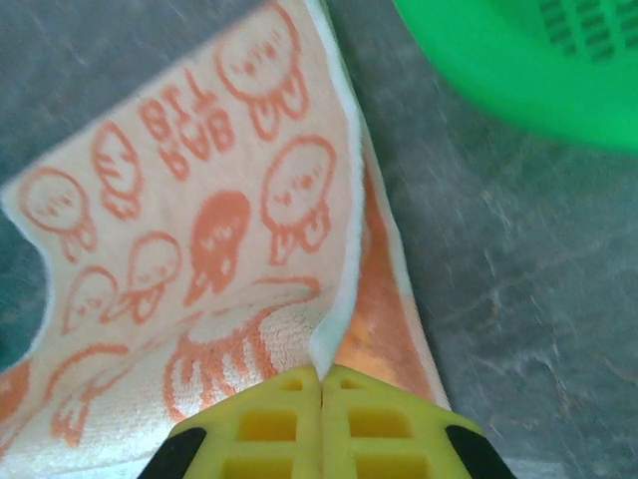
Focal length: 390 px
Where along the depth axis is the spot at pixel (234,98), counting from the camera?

Maybe 21.2cm.

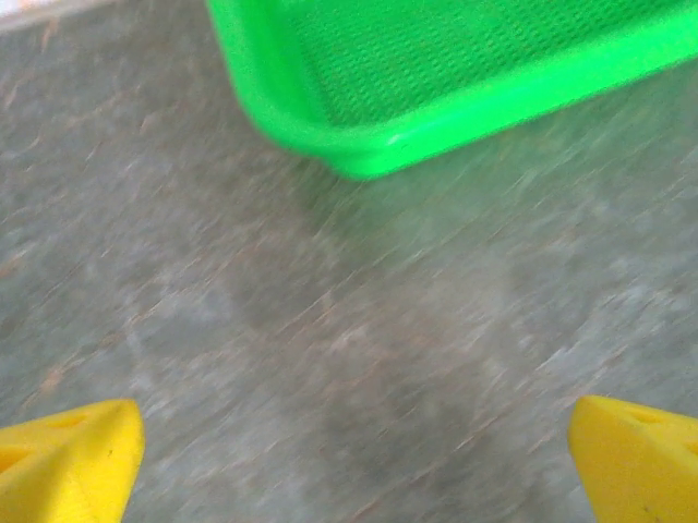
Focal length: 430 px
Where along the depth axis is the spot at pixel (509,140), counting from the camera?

Maybe 30.8cm.

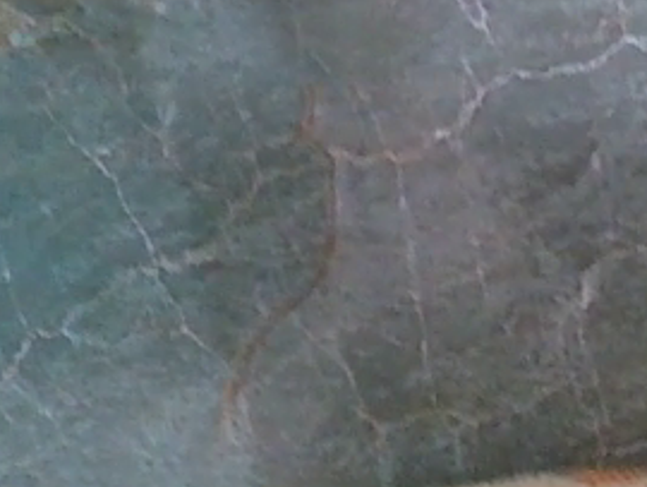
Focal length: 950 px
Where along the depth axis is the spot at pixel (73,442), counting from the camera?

Maybe 12.8cm.

